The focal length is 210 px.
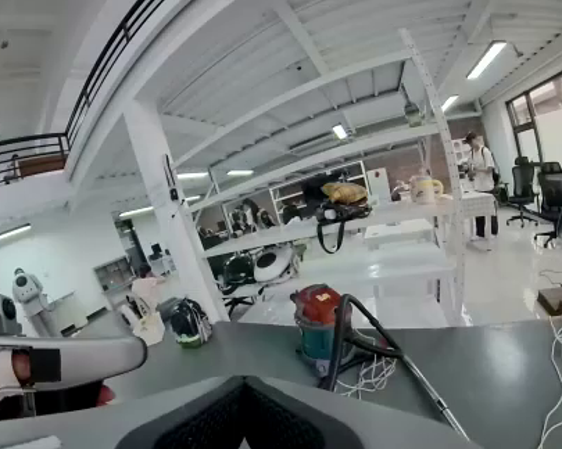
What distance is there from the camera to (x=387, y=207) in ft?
4.539

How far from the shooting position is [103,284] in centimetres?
346.3

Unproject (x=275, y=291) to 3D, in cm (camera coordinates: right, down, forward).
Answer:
(-3.5, 52.2, 157.5)

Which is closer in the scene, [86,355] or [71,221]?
[86,355]

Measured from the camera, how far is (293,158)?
5828mm

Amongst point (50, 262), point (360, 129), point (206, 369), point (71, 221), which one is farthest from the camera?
point (360, 129)

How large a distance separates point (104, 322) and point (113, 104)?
11.414 feet

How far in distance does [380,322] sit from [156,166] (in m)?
2.309

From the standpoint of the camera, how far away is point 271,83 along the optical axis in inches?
107.04

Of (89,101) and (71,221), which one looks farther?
(71,221)

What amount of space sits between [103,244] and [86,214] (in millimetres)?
806

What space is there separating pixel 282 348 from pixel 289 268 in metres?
0.646

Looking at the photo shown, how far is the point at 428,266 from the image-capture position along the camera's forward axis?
1.182m

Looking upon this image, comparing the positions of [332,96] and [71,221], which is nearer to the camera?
[332,96]

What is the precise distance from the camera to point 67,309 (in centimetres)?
258.1

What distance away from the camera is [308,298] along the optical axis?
1059 mm

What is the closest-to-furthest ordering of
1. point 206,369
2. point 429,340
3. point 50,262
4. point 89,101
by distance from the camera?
point 429,340
point 206,369
point 89,101
point 50,262

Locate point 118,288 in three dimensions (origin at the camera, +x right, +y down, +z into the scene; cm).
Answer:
(-362.1, 131.8, 366.2)

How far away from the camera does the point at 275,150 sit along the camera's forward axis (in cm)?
540.5

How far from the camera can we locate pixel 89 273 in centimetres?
326.0

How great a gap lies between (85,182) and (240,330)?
338.5cm

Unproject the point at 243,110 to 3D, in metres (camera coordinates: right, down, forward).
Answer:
(-0.529, -1.804, 3.153)

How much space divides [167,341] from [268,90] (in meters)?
3.438
